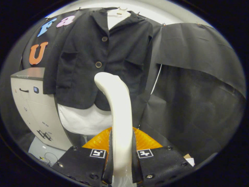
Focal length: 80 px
Who's closer to the camera, the point at x=61, y=61 or the white shirt at x=80, y=120?
The point at x=61, y=61
is the point at x=180, y=51 behind the point at x=108, y=45 depth-wise
Yes
how much further is the point at x=153, y=107 than the point at x=100, y=68 from the cam
25.5 in
Check whether the distance from the camera to the point at x=89, y=131 exceeds 8 in.
Yes
In the actual world, the point at x=61, y=61 is how far from the white shirt at x=80, y=120?
11.6 in
Camera-to-point at x=92, y=100 range?
12.4 in
